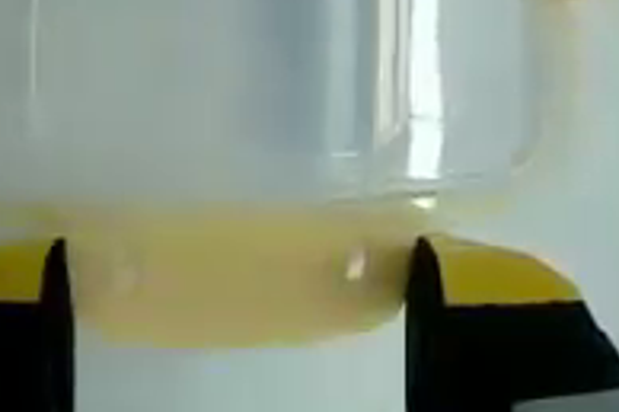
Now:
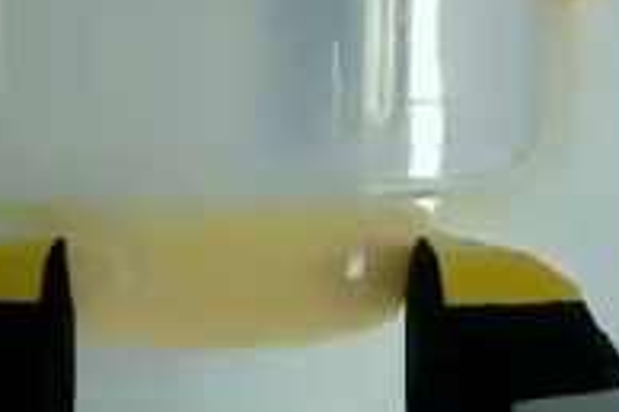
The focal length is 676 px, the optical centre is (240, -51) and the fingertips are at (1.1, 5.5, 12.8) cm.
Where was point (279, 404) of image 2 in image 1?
[279, 403]
